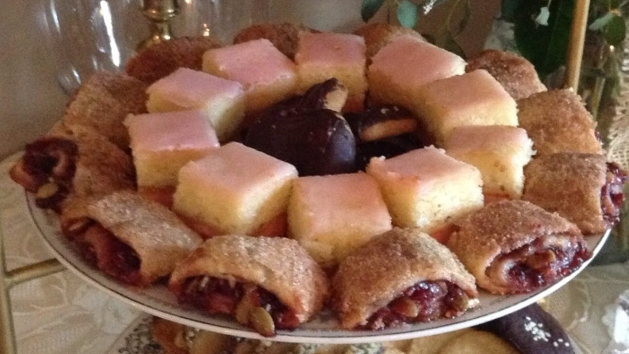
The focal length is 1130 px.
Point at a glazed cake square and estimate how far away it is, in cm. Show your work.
Position in the image: (234, 189)
Endpoints: (173, 196), (295, 176)
Size in the image = sqrt((295 - 173)**2 + (196 - 176)**2) = 124 px
Actual size ~ 5.7 cm
Distance = focal length * actual size / size in the image = 1130 * 5.7 / 124 = 51.9 cm
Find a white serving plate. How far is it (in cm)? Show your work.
Position in the image: (302, 333)
Endpoints: (51, 249), (580, 271)
Size in the image = sqrt((580 - 51)**2 + (271 - 249)**2) = 529 px
Actual size ~ 22.8 cm
Distance = focal length * actual size / size in the image = 1130 * 22.8 / 529 = 48.7 cm
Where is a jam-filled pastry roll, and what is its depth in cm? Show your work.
Position in the image: (252, 281)
Endpoints: (173, 273), (328, 290)
Size in the image = sqrt((328 - 173)**2 + (290 - 273)**2) = 156 px
Actual size ~ 6.6 cm
Distance = focal length * actual size / size in the image = 1130 * 6.6 / 156 = 47.8 cm
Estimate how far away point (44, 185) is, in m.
0.553
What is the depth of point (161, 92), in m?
0.590
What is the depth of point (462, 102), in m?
0.572
